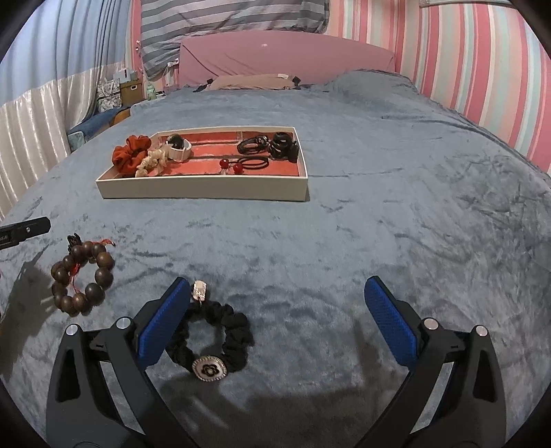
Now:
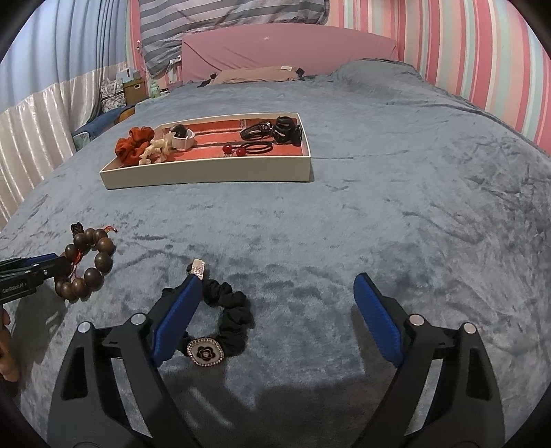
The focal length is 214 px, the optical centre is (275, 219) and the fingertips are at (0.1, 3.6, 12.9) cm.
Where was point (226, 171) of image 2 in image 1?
[223, 187]
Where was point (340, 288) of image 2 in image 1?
[333, 309]
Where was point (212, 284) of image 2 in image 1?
[215, 306]
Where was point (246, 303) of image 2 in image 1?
[246, 323]
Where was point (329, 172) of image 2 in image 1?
[324, 191]
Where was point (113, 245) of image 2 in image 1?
[112, 260]
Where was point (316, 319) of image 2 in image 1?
[311, 338]
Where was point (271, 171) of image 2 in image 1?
[268, 190]
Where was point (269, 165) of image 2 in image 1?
[266, 184]
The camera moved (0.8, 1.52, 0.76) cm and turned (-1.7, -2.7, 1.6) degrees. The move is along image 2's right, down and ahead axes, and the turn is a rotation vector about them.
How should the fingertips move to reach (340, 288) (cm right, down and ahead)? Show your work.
Same point in image 1: (333, 309)
Lens distortion: too large to triangulate
Estimated depth: about 15.4 cm
Right of the camera: about 5.0 cm
Down from the camera: about 5.4 cm
Offset = (right, down, depth) - fingertips = (5.0, 5.4, 15.4) - (0.1, 3.6, 12.9) = (4.9, 1.8, 2.5) cm
If I closed now, would that point be between the fingertips? no
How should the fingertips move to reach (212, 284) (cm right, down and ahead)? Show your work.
Same point in image 1: (215, 306)
Lens distortion: too large to triangulate
Estimated depth: about 14.1 cm
Right of the camera: about -4.4 cm
Down from the camera: about 4.6 cm
Offset = (right, down, depth) - fingertips = (-4.4, 4.6, 14.1) - (0.1, 3.6, 12.9) = (-4.5, 1.0, 1.2) cm
If I closed now, would that point be between the fingertips? maybe
